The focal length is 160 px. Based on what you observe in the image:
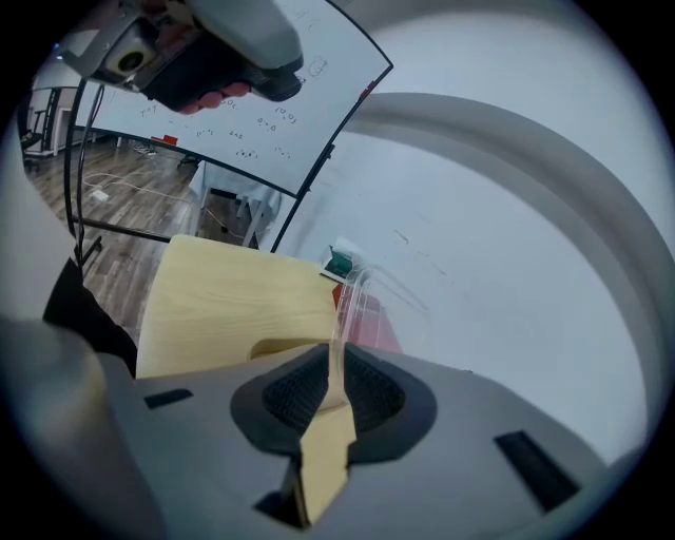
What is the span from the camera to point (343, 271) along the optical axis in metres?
0.494

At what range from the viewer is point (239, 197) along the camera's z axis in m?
2.167

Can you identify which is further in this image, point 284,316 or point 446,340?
point 446,340

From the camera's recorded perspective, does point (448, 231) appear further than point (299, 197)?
No

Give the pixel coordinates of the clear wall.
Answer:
[353,301]

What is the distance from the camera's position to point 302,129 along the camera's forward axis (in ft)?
1.798

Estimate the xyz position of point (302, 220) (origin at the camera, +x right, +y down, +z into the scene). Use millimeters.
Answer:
(-228, -302, 1010)

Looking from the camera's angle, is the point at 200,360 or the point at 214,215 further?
the point at 214,215

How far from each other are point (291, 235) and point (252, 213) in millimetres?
1358

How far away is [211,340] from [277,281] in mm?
197

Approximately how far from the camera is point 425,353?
42.0cm

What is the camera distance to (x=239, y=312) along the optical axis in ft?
0.803

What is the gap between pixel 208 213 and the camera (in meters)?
1.609

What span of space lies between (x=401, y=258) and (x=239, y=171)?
2.436 feet

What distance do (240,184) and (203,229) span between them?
2.773 ft

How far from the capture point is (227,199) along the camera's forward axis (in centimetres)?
208.7

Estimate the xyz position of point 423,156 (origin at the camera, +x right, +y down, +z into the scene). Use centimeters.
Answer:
(33.9, -43.1, 50.1)

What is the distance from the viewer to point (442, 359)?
15.09 inches
